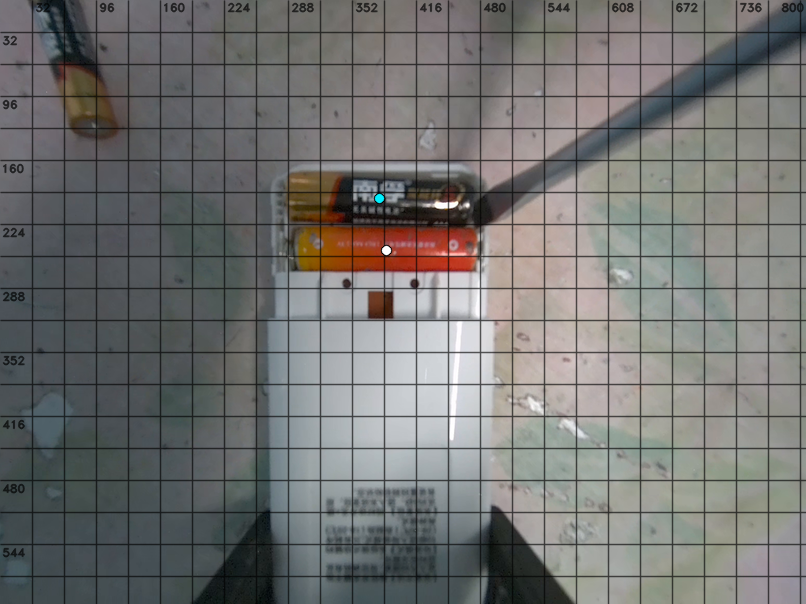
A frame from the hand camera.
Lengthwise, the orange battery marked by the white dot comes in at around 44 millimeters.
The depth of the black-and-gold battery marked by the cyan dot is 82 millimeters.
